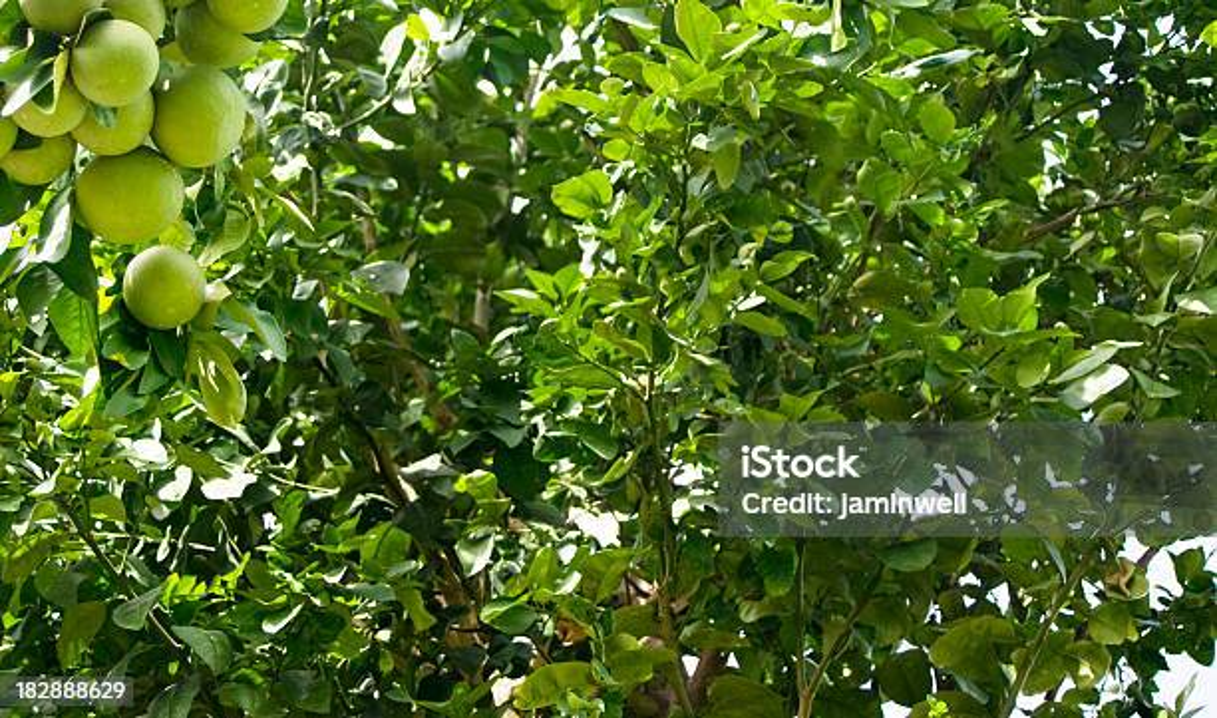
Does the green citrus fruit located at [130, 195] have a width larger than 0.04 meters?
yes
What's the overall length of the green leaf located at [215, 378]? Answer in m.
0.10 meters
